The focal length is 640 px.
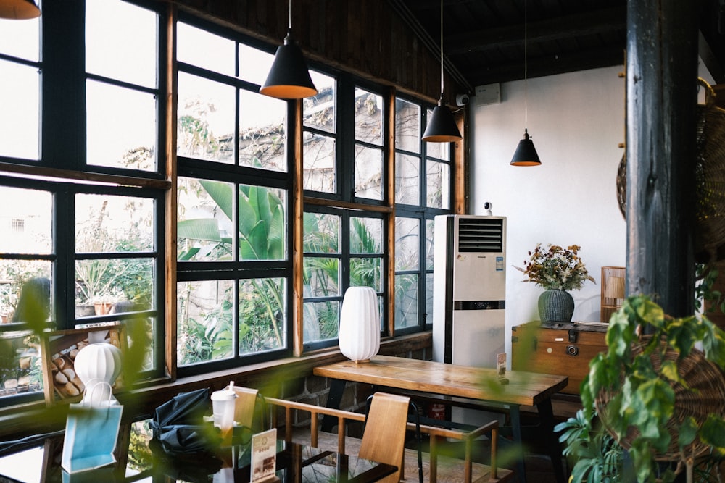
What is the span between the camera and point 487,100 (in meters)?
6.45

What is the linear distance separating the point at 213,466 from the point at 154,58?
240cm

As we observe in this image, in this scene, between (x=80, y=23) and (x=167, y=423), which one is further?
(x=80, y=23)

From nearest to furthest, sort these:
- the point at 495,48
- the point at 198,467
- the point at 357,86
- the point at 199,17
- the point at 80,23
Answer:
the point at 198,467
the point at 80,23
the point at 199,17
the point at 357,86
the point at 495,48

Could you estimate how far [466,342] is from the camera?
550 centimetres

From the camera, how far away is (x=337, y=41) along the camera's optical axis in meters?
4.77

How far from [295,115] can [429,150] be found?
1.97 meters

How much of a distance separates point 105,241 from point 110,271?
16 centimetres

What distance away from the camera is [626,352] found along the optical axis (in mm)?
1552

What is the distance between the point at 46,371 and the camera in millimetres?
2801

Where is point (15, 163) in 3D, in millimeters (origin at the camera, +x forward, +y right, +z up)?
(2910, -1571, 354)

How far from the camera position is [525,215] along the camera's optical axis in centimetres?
634

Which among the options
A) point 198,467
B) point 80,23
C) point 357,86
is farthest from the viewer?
point 357,86

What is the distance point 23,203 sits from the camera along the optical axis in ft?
9.74

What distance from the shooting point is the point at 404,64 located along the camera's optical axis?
220 inches

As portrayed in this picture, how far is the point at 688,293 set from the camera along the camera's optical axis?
2014mm

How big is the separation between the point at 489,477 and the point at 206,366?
1742mm

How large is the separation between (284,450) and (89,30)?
2289 millimetres

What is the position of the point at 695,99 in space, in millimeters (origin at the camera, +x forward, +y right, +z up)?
(2025, 1050, 448)

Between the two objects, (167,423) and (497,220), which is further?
(497,220)

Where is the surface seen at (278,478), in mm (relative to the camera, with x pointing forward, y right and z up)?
(2068, -269, -763)

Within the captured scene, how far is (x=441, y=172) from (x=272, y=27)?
2.66m
